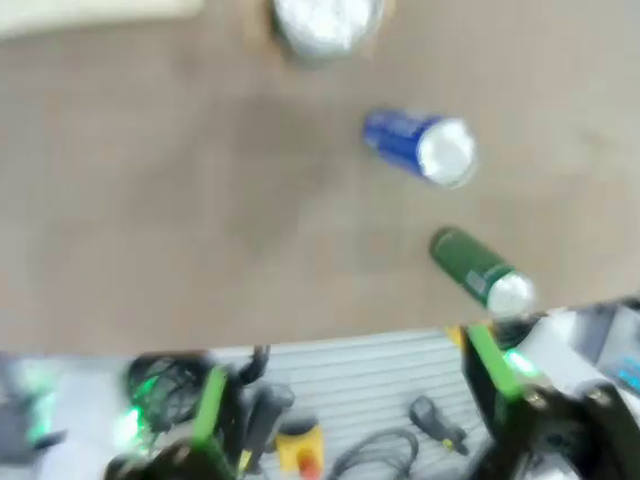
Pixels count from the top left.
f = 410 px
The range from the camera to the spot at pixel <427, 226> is 18.3 inches.
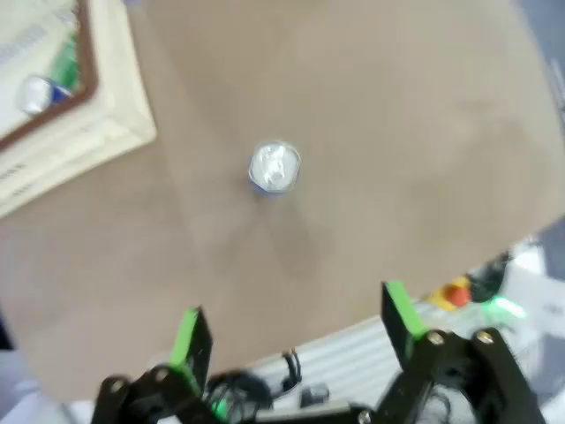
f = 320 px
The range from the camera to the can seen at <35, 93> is 12.6 inches.
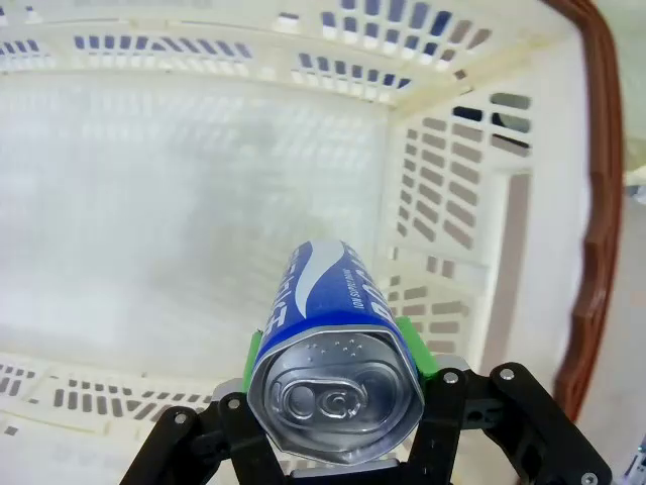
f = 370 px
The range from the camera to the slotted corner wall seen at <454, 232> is 8.0 inches.
